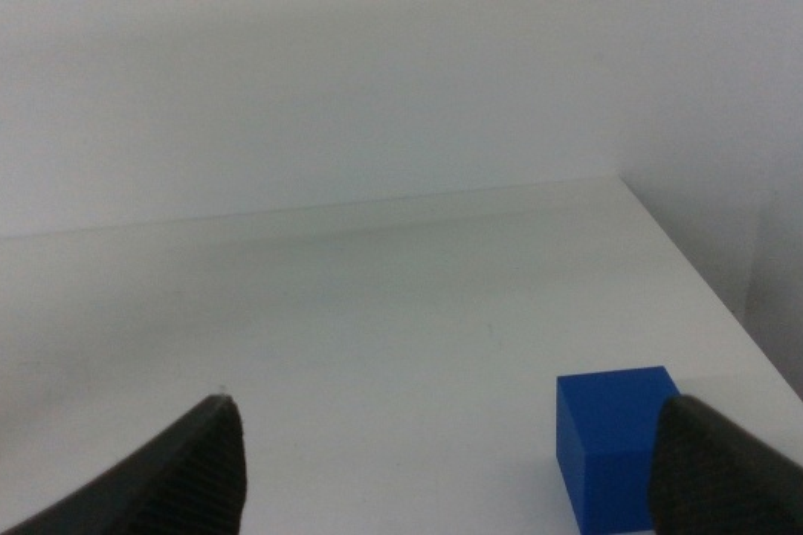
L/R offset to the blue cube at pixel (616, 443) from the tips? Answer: 7.6 centimeters to the right
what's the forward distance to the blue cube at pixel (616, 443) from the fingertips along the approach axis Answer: 12.8 centimeters
